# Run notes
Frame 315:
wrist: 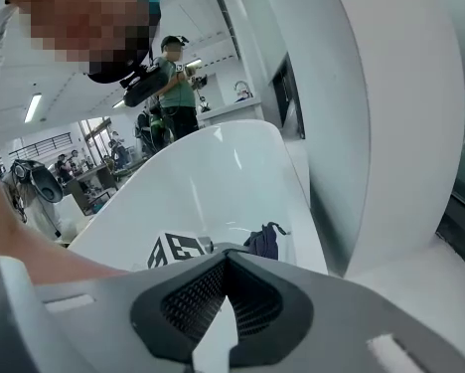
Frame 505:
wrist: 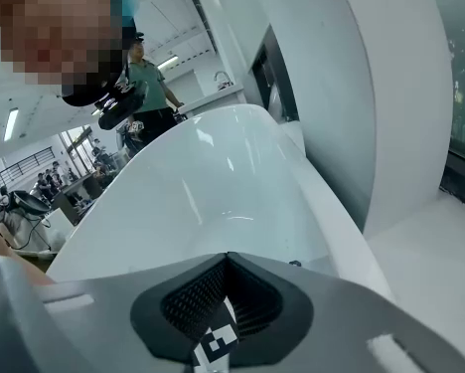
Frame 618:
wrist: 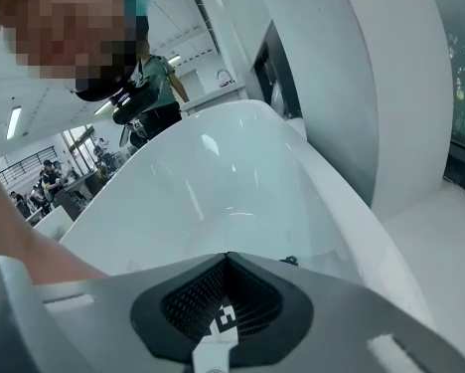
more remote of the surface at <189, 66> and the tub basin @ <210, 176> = The surface at <189, 66>
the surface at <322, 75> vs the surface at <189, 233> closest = The surface at <322, 75>
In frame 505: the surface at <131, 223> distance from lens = 52.3 centimetres
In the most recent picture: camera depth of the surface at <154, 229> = 59.4 centimetres
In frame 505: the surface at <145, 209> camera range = 60.8 centimetres
